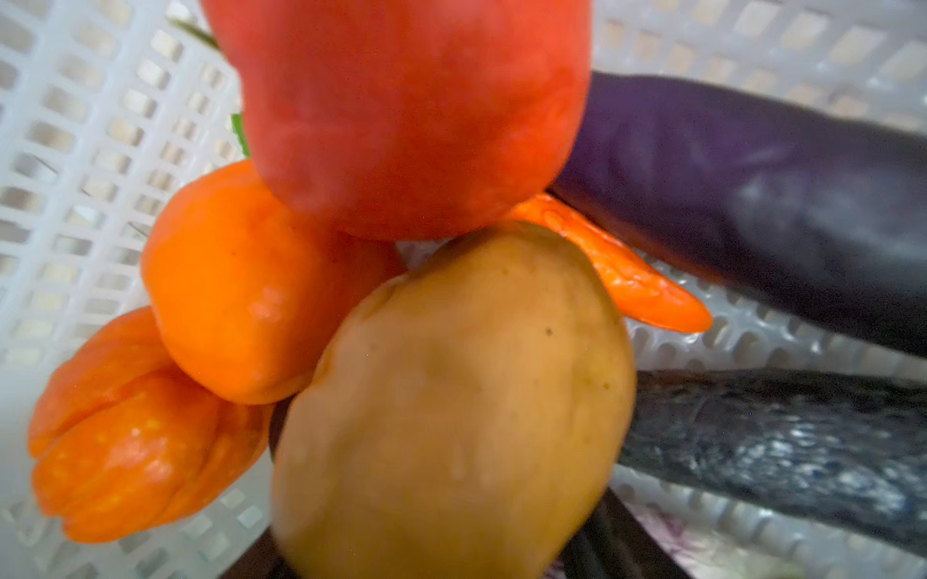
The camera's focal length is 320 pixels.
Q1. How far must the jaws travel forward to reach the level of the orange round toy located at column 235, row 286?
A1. 1.0 cm.

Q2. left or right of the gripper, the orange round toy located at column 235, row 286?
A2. Left.

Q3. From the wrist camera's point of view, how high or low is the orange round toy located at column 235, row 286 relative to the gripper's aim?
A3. Up: 4.8 cm.

